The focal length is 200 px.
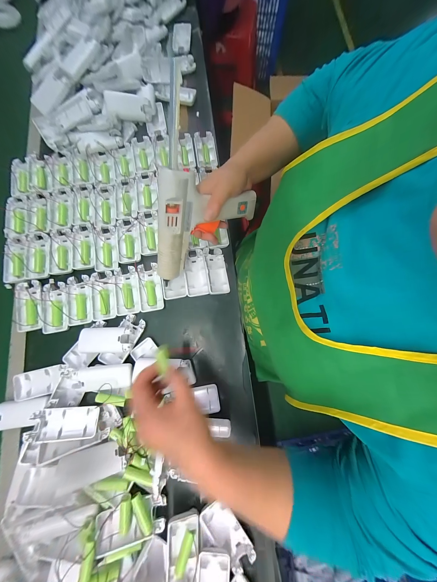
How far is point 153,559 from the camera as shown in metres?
0.300

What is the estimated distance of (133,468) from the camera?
31.0cm

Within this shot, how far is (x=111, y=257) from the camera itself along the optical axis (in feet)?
1.363

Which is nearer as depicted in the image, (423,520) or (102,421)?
(423,520)

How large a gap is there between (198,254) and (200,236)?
68mm

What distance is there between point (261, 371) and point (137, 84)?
0.768 metres

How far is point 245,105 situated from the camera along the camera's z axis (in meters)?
0.624

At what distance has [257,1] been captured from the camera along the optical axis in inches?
42.84

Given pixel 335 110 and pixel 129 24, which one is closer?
pixel 335 110

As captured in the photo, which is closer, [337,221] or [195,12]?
[337,221]

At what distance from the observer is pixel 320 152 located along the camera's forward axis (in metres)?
0.224

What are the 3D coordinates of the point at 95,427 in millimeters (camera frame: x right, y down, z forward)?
(-202, 223, 328)

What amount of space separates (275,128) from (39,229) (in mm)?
488

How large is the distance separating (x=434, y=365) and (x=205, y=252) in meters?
0.339

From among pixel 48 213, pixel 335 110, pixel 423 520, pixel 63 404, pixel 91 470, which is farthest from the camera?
pixel 48 213

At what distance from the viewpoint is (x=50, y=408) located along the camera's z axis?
31.8 cm

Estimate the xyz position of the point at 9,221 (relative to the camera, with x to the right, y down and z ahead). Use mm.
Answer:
(-449, -148, 429)

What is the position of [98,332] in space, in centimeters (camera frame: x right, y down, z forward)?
(-21.7, 7.5, 36.4)

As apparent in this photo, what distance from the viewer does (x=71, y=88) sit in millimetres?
462

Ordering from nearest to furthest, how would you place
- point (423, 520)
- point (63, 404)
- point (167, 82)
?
1. point (423, 520)
2. point (63, 404)
3. point (167, 82)

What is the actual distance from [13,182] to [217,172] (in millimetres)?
480

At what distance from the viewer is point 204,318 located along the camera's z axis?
15.61 inches

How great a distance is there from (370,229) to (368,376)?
0.133 m
